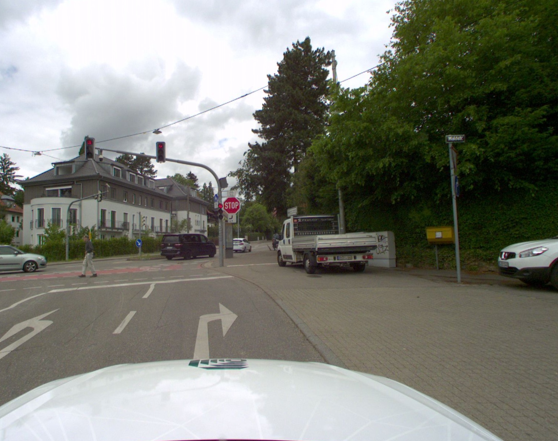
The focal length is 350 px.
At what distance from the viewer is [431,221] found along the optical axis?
1391 centimetres

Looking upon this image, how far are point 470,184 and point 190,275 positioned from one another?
380 inches

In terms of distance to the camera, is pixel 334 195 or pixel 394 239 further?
pixel 334 195

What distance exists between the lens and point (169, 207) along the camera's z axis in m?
60.1

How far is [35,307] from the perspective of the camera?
675 cm

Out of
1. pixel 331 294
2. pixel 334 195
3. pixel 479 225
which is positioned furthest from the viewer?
pixel 334 195

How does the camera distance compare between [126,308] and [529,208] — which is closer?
[126,308]

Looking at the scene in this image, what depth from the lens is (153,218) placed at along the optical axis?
5431 cm

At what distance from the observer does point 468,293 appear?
8430mm

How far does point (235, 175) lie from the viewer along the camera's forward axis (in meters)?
29.3

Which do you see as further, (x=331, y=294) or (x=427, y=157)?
(x=427, y=157)

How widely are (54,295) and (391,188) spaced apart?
39.2 feet

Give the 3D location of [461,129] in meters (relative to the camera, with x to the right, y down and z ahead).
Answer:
(5.59, -2.85, 12.65)

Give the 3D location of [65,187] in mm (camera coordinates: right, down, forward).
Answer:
(-27391, -4196, 41036)

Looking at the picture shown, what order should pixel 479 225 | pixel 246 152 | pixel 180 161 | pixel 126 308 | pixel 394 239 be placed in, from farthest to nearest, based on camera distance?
1. pixel 246 152
2. pixel 180 161
3. pixel 394 239
4. pixel 479 225
5. pixel 126 308

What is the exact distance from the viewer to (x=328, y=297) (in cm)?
781

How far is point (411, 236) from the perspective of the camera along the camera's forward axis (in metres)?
14.7

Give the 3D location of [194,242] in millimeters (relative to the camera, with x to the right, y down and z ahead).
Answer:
(-6296, 1605, 24985)

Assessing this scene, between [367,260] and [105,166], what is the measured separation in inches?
1663

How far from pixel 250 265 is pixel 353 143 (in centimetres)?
738

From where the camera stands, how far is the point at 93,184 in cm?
4033

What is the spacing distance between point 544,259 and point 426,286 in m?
2.28

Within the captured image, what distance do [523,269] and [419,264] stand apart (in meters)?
5.66
